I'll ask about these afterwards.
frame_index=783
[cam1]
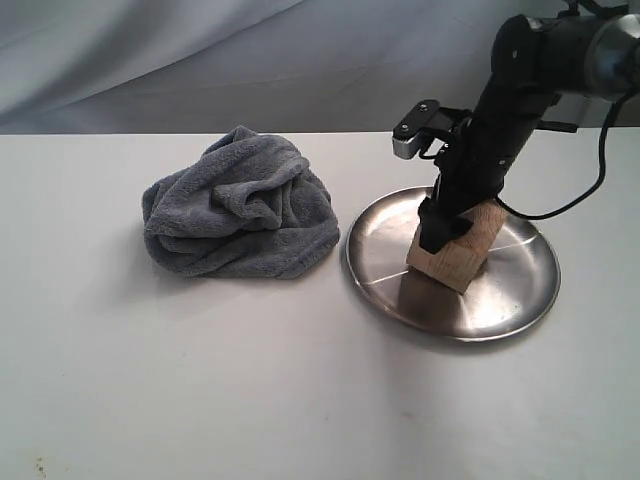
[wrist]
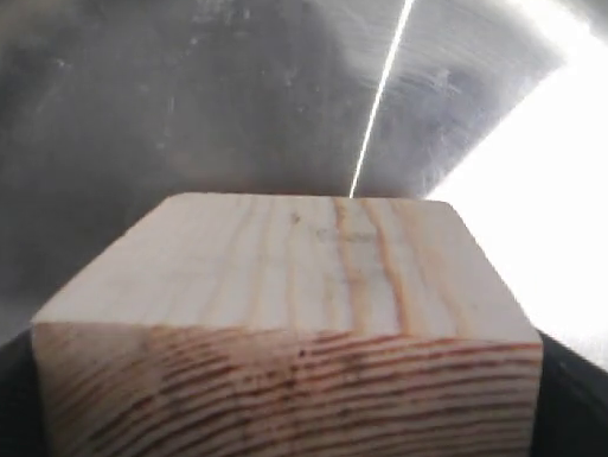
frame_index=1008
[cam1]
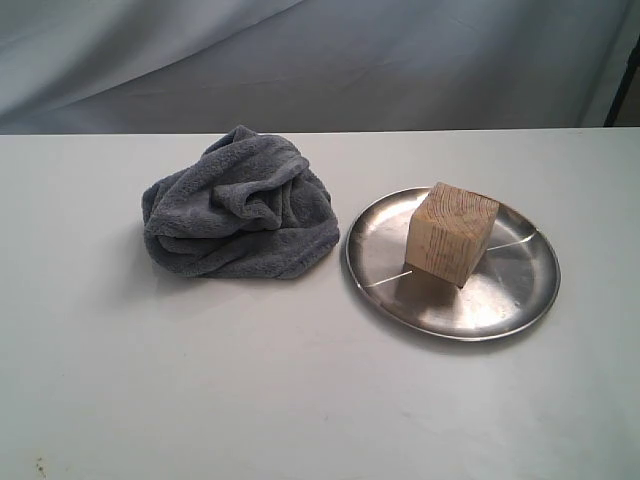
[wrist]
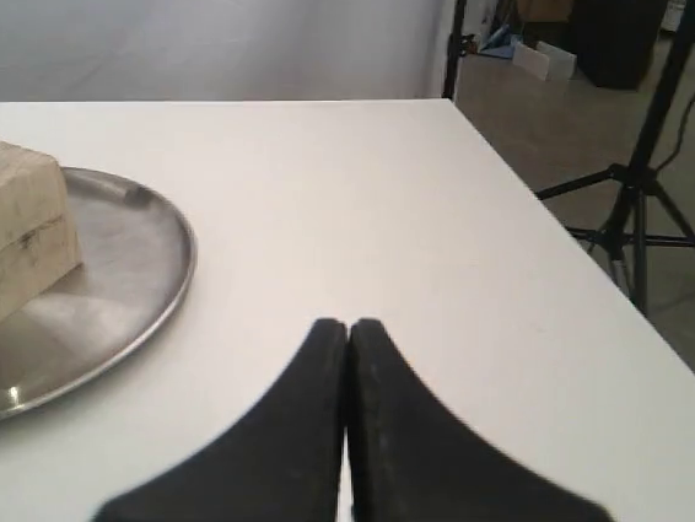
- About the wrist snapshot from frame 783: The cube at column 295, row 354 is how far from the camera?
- About 3.3 inches
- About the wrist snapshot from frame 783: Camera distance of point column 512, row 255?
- About 7.1 inches
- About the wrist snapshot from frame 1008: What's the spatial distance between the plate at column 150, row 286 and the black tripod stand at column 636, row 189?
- About 45.8 inches
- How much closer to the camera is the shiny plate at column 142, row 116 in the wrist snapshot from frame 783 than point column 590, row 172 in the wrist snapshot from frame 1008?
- 81.6 inches
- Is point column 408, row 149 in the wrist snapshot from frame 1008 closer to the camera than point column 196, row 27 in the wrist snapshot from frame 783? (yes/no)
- No
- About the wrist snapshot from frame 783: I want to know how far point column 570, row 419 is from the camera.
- About 3.3 inches
